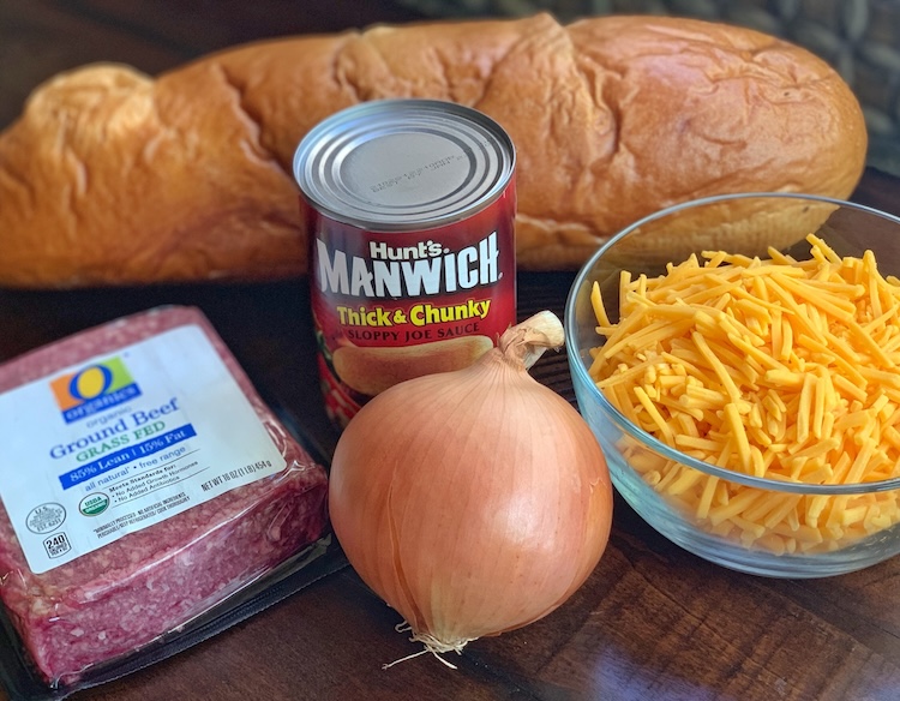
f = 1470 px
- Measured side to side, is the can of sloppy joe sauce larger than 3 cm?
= Yes
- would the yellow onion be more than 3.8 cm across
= Yes
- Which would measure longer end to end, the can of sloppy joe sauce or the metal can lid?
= can of sloppy joe sauce
